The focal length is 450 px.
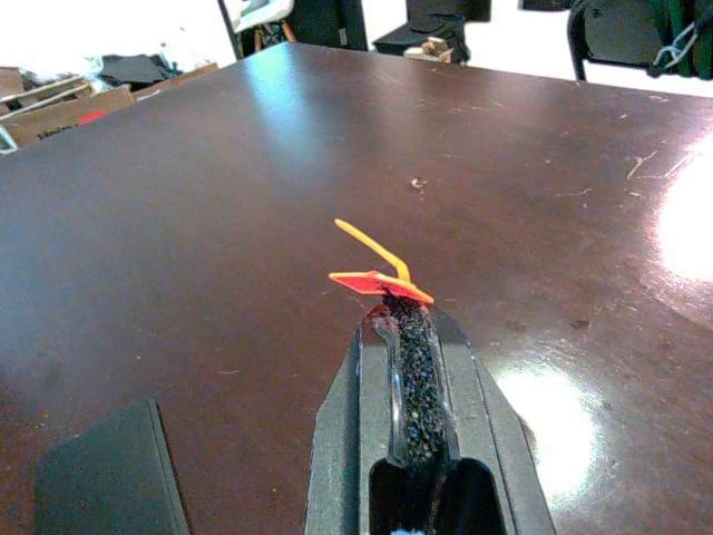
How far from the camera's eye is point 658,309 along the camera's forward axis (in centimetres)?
24.0

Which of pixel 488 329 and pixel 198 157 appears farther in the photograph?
pixel 198 157

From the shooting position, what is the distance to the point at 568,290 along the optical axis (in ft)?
0.853

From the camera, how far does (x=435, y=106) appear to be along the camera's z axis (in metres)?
0.504

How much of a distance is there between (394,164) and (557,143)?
0.471 ft

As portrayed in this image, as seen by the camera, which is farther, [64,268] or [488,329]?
[64,268]

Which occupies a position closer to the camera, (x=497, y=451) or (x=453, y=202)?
(x=497, y=451)

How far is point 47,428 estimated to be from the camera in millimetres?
250

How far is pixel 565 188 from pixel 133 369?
324mm

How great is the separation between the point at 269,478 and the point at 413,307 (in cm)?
14.9

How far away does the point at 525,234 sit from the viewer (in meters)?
0.307

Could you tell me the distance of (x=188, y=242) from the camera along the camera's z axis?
381mm

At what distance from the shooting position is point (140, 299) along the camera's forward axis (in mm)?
331

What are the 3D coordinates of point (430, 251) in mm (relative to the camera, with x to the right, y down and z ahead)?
(52, -7, 316)

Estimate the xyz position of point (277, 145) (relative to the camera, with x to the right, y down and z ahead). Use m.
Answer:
(-0.088, -0.129, 0.502)

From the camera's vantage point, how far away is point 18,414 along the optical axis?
0.852ft

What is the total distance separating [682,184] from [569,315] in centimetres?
15.5
